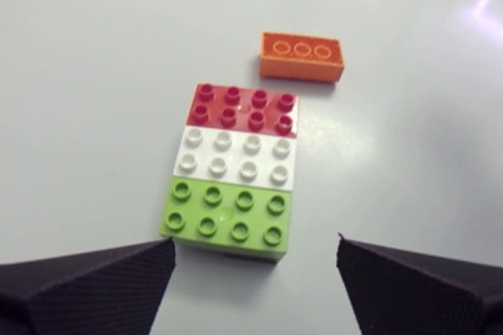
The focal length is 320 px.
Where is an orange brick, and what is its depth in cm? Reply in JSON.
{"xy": [300, 57], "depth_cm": 22.9}
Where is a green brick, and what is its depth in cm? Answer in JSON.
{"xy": [229, 217], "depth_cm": 15.3}
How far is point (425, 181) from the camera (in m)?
0.209
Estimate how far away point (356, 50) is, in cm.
26.3
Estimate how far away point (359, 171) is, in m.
0.209
